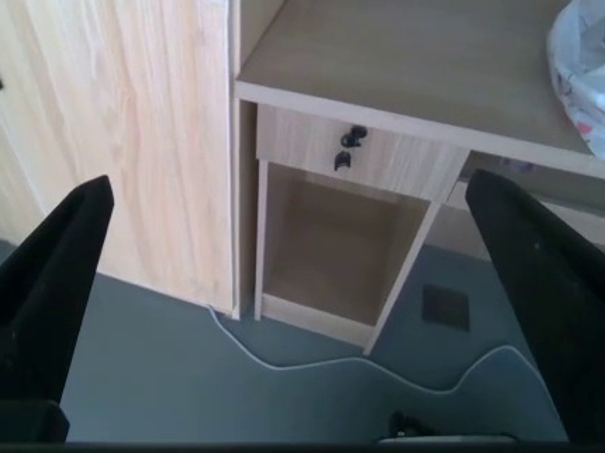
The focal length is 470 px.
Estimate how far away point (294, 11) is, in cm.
69.0
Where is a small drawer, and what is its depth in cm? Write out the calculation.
Position in the image: (405, 165)
Opposite edges: (258, 133), (457, 176)
Apparent size = √((457 − 258)² + (176 − 133)²) = 204 px
True size ≈ 26.4 cm
Depth = focal length × true size ÷ apparent size = 470 × 26.4 ÷ 204 = 60.8 cm
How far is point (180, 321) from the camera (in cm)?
102.9
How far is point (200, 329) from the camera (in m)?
1.02
